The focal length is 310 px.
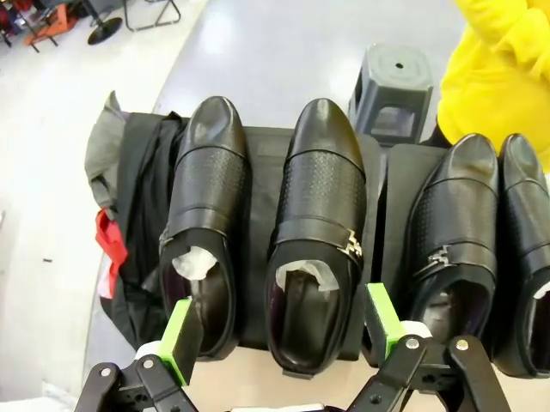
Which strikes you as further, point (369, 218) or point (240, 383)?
point (240, 383)

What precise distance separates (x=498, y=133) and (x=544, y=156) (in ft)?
0.349

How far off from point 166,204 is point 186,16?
1.946 m

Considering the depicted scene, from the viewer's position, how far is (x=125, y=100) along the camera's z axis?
5.698 feet

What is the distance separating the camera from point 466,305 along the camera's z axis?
256mm

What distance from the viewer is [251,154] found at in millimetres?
349

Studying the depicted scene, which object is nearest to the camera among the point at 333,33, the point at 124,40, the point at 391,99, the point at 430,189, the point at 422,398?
the point at 430,189

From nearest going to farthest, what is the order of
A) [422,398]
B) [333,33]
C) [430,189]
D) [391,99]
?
[430,189] → [422,398] → [391,99] → [333,33]

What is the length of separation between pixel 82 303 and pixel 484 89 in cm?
178.8

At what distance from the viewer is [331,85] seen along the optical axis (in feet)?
5.333

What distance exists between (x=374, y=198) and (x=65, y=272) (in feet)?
5.610

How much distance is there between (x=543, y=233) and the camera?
23.2 cm

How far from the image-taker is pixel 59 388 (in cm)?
120.3

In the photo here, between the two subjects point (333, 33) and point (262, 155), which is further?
point (333, 33)

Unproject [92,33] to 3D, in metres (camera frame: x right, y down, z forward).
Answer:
(-1.622, -1.555, 2.065)

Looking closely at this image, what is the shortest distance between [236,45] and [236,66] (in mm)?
207

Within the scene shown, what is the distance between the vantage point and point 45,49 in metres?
2.172

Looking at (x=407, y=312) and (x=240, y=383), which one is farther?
(x=240, y=383)

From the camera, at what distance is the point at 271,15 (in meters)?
1.875

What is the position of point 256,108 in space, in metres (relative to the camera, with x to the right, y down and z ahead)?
(-0.117, -0.549, 1.612)

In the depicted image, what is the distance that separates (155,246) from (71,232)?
1.112 m

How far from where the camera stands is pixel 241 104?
163.2 cm

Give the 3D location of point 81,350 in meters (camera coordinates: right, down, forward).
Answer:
(-1.013, 0.718, 1.267)
